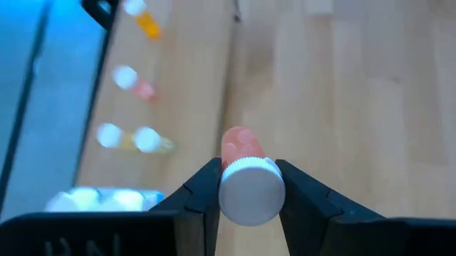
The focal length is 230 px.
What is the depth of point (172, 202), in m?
0.064
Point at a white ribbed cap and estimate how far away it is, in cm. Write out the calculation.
Pixel: (147, 139)
Edges: (134, 139), (161, 139)
Apparent size = 161 − 134 = 27 px
Physical size ≈ 3.6 cm
Distance = focal length × physical size ÷ apparent size = 230 × 3.6 ÷ 27 = 30.7 cm
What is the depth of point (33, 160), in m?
1.364
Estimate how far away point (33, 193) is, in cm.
131.0
